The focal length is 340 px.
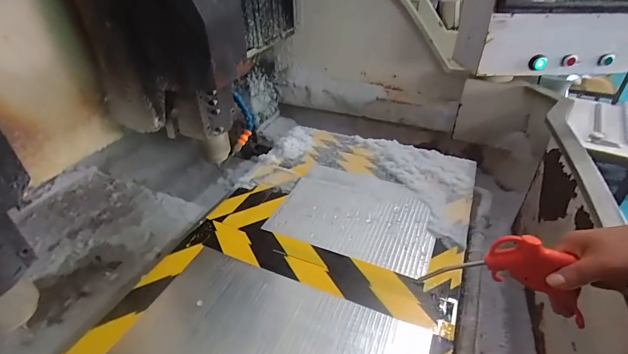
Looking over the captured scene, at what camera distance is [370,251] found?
2.036ft

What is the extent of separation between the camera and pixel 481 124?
0.955 metres

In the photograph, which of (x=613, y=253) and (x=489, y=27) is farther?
(x=489, y=27)

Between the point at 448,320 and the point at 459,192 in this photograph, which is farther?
the point at 459,192

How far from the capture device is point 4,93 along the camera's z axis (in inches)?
17.41

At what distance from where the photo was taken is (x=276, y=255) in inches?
24.19

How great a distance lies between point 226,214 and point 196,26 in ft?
1.209

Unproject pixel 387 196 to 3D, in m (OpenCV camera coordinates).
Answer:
(0.160, 0.043, 0.740)

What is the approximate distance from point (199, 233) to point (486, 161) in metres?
0.846

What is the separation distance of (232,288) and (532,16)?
864mm

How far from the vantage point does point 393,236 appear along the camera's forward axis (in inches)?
25.59

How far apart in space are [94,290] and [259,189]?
36.0 cm

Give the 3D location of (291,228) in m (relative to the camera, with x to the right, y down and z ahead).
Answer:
(-0.045, 0.099, 0.665)

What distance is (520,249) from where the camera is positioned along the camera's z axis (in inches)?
15.94

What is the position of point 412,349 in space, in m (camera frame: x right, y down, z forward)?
(0.137, 0.241, 0.477)

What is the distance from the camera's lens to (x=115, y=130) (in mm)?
587

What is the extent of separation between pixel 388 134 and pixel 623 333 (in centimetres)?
91.1

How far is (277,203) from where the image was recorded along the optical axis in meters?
0.727

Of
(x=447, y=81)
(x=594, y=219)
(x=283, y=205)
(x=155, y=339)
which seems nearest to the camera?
(x=155, y=339)

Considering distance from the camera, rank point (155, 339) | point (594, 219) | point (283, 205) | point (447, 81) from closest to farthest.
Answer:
1. point (155, 339)
2. point (594, 219)
3. point (283, 205)
4. point (447, 81)

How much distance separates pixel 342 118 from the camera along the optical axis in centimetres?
123.0

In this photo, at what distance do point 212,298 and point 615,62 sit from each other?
3.538ft

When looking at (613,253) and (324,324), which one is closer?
(613,253)
